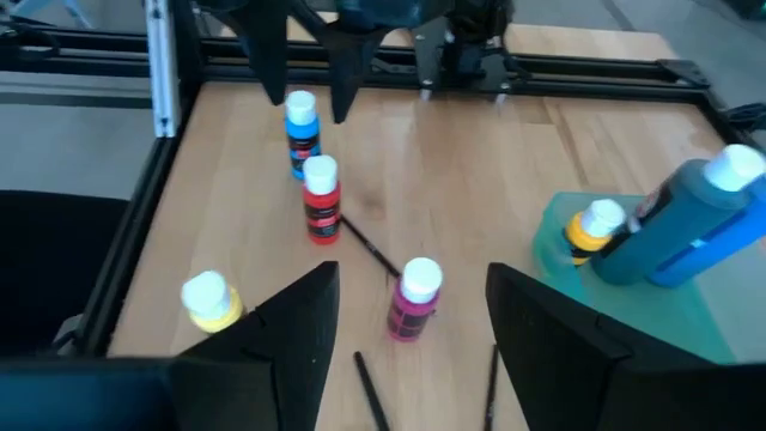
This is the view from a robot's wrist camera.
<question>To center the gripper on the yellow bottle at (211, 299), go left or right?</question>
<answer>left</answer>
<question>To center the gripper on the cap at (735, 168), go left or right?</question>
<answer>right</answer>
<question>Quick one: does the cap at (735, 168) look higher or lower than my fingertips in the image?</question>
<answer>higher</answer>
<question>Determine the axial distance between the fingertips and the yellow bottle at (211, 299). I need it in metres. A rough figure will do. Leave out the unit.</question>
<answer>0.11</answer>
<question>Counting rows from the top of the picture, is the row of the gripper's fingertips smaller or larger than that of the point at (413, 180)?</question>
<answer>larger</answer>
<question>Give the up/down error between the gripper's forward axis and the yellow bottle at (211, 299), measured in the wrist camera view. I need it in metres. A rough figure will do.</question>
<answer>down 0.08</answer>
